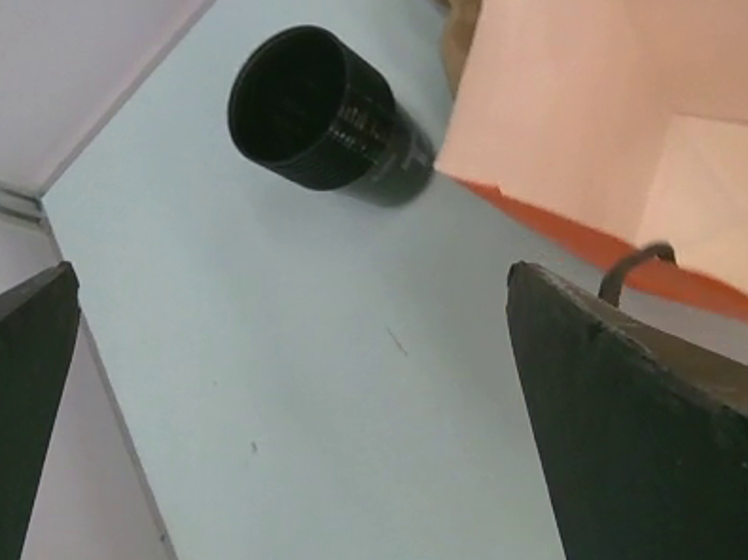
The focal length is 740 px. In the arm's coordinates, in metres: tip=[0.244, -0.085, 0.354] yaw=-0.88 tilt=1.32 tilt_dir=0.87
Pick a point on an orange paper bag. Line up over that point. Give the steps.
Orange paper bag: pixel (722, 10)
Spot straight below the gripper: (647, 405)
Offset right in the picture ≈ 0.083 m
Offset up in the picture ≈ 0.134 m
Picture right, in the arm's axes = (cos(yaw), sin(yaw)) = (cos(-0.88), sin(-0.88)) = (0.637, -0.771)
Picture up, in the arm's axes = (-sin(yaw), cos(yaw)) = (0.771, 0.637)
Move = offset right * picture right + offset up * picture up = 0.083 * (0.637, -0.771) + 0.134 * (0.771, 0.637) = (0.156, 0.021) m
New position = tip + move = (0.244, -0.085) + (0.156, 0.021) = (0.400, -0.064) m
Distance to move = sqrt(0.156^2 + 0.021^2) = 0.157 m
Lined up already (within 0.02 m)? 0.157 >= 0.02, so no
